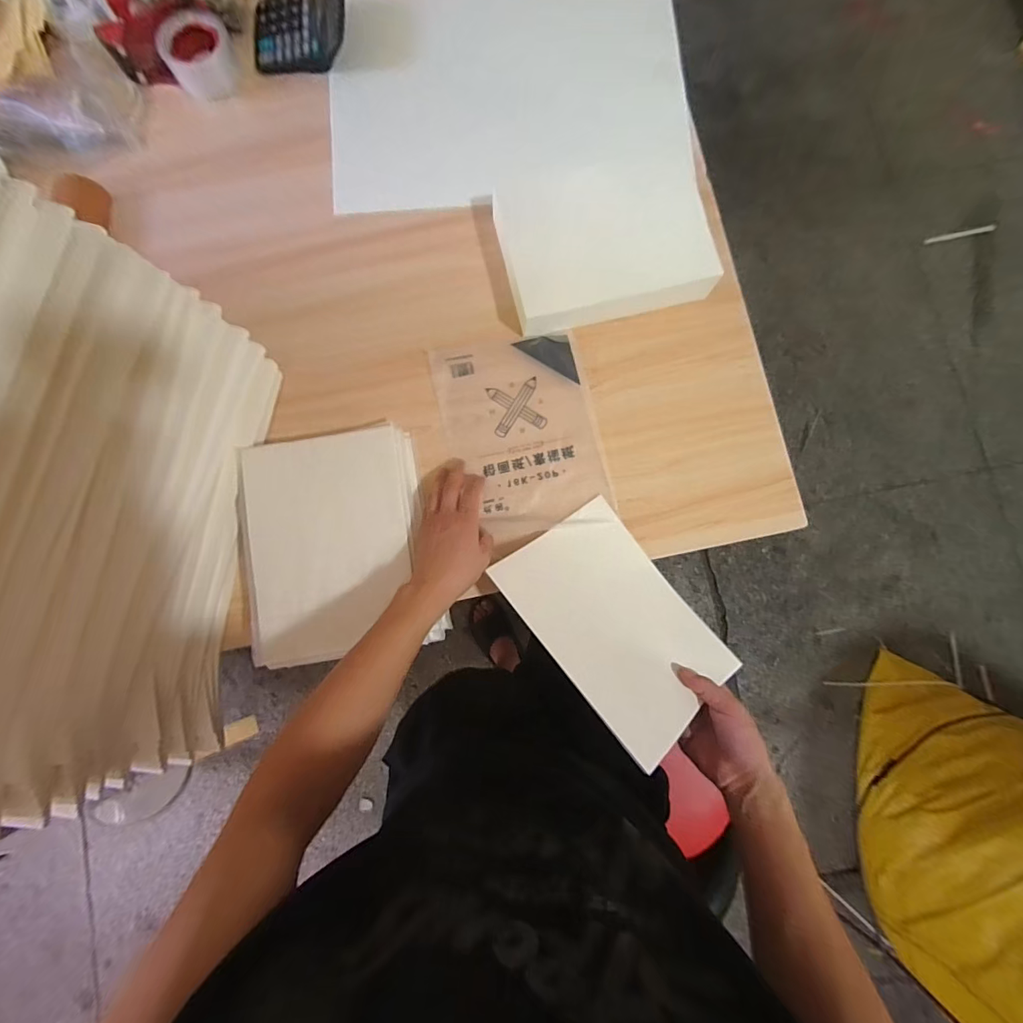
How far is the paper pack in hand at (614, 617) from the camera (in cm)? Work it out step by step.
Endpoints: (543, 533), (692, 721)
Actual size ≈ 28.9 cm
Size in pixels = √((692 - 543)² + (721 - 533)²) = 240 px
Focal length ≈ 430 px
Distance = focal length × actual size / size in pixels = 430 × 28.9 / 240 = 51.8 cm
